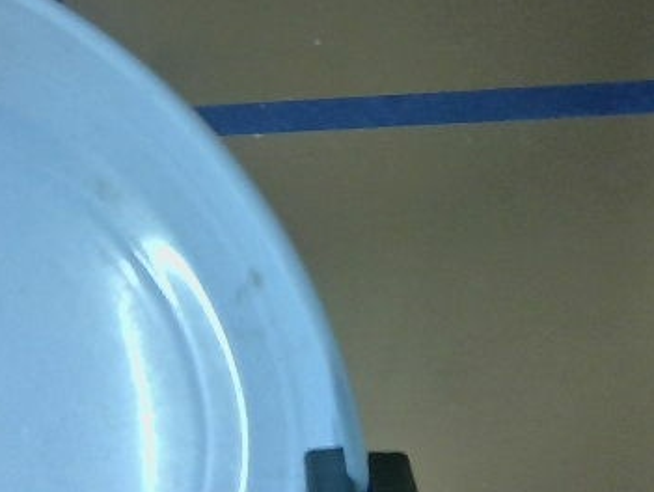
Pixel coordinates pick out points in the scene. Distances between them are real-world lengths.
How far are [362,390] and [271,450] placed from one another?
0.441ft

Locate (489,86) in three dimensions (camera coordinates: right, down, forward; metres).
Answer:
(0.048, -0.047, 0.255)

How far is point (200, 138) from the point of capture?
0.153 meters

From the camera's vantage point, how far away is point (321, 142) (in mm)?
267

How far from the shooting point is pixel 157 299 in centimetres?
16.8

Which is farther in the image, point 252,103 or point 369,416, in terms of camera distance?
point 369,416

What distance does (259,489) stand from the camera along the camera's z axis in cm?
16.9

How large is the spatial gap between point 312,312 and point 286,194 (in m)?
0.127

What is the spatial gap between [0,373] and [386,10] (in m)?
0.146

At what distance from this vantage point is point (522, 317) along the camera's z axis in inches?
11.09

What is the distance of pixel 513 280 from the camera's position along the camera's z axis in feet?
0.909

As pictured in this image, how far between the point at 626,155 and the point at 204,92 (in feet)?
0.422

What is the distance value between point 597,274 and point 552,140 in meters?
0.046

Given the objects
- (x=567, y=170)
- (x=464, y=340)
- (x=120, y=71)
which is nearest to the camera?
(x=120, y=71)

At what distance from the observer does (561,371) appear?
0.288 m

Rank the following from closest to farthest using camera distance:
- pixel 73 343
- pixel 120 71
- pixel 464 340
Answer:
pixel 120 71 → pixel 73 343 → pixel 464 340

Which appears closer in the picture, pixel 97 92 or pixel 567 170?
pixel 97 92

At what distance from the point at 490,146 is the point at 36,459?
6.11 inches

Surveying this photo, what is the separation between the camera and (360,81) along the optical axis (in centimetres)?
25.8

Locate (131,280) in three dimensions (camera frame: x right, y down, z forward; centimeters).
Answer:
(-3.8, 0.7, 16.9)

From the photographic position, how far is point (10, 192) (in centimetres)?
16.5

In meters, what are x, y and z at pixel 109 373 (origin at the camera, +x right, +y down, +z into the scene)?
(-0.044, 0.026, 0.174)

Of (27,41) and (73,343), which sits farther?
(73,343)
